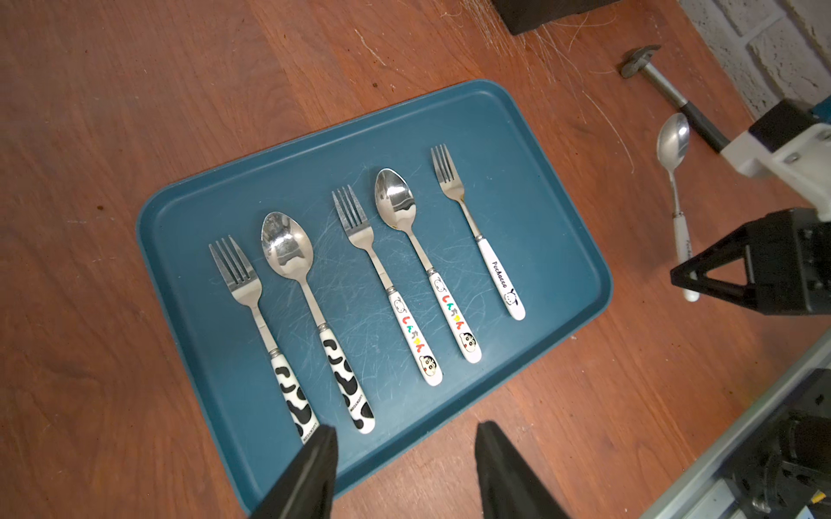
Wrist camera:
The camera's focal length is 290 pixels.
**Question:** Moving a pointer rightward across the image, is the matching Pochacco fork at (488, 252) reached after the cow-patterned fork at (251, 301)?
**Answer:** yes

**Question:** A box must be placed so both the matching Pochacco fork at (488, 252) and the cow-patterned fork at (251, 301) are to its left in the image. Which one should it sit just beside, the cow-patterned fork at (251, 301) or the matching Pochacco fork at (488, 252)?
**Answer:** the matching Pochacco fork

